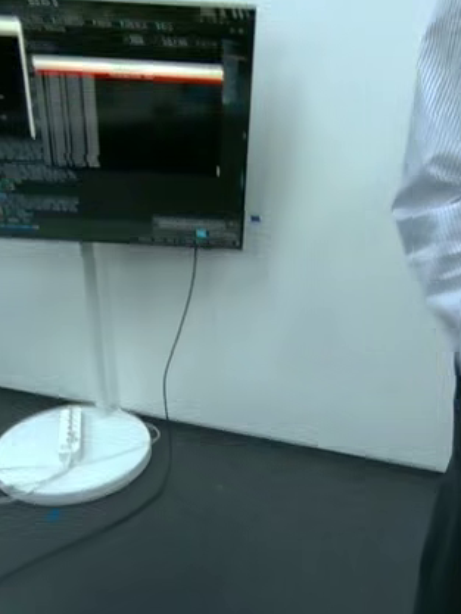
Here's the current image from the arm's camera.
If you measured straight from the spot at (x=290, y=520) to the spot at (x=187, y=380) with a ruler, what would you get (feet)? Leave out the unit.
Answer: 2.1
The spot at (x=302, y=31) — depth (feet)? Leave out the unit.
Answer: 5.2
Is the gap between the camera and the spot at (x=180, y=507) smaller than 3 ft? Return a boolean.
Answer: False
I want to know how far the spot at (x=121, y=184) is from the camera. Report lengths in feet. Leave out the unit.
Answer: 5.5
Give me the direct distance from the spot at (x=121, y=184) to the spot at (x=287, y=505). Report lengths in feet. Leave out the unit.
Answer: 3.6
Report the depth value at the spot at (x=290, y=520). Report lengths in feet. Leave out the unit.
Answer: 5.6
